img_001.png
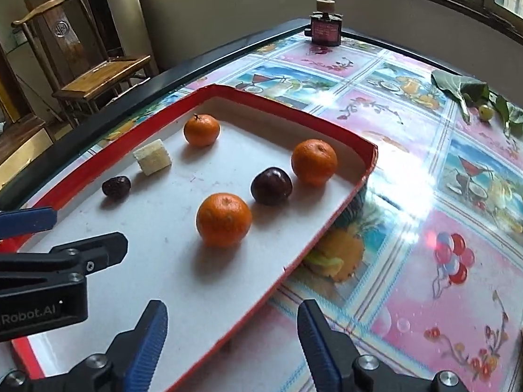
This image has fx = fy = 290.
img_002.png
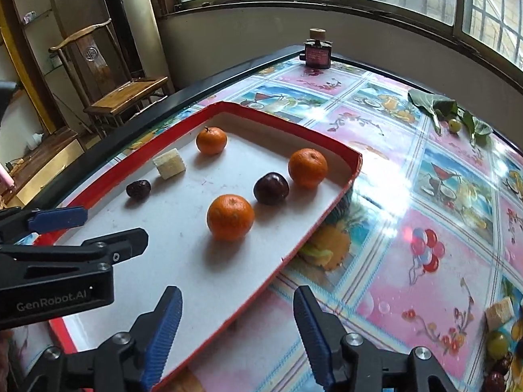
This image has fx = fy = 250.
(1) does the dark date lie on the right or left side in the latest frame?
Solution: Left
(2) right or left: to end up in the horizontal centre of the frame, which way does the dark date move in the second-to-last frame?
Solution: Right
